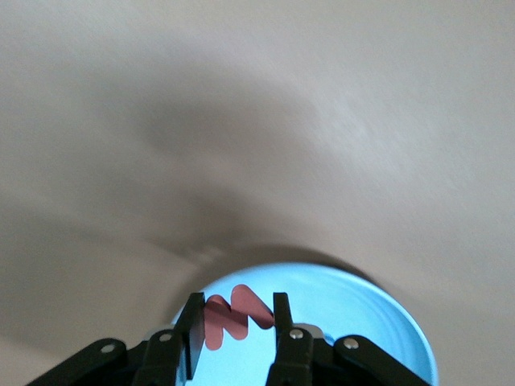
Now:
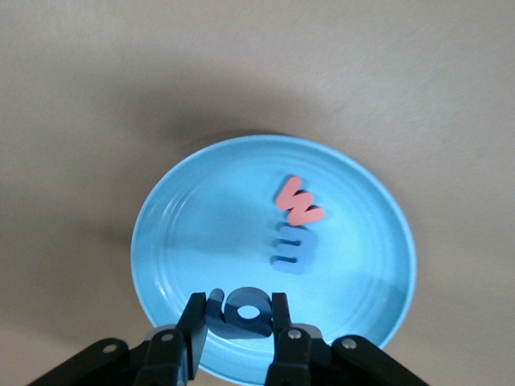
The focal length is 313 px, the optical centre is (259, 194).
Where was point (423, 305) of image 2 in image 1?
out of view
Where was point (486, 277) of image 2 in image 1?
out of view
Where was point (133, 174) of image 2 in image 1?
[167, 272]
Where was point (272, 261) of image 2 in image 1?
hidden
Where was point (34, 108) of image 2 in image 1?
[75, 201]
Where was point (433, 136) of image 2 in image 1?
[459, 267]
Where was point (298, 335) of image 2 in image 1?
on the gripper
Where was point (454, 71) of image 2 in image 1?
[483, 215]
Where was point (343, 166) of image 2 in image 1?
[376, 293]
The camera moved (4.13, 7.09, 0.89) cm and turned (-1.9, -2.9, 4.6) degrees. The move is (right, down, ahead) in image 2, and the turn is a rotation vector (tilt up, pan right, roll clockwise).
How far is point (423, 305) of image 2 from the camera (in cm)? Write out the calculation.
In image 1: out of view, so can't triangulate
Depth ≈ 23.6 cm
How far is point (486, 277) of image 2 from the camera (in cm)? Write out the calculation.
In image 1: out of view, so can't triangulate
Depth ≈ 22.5 cm
